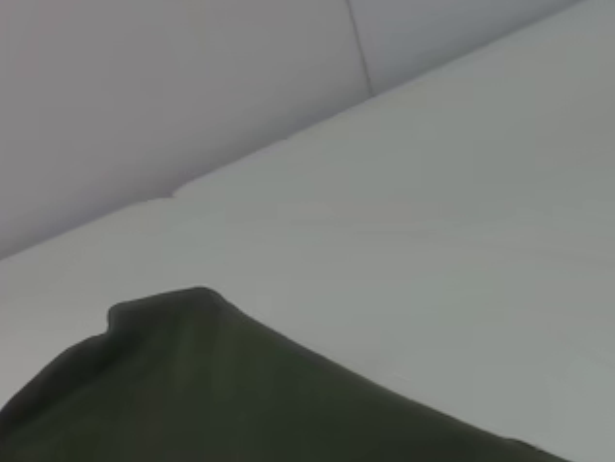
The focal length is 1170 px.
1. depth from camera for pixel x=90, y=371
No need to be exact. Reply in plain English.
Pixel x=90, y=371 sits about 57 cm away.
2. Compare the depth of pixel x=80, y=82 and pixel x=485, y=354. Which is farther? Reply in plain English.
I'd go with pixel x=80, y=82.
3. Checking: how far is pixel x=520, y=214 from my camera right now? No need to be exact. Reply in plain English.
It's 64 cm away.
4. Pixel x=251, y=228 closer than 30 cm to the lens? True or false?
False.
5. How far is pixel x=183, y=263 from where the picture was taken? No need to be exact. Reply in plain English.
72 cm.
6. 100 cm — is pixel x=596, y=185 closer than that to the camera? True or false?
True.
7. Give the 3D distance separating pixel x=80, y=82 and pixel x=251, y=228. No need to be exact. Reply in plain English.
Straight line: 20 cm.
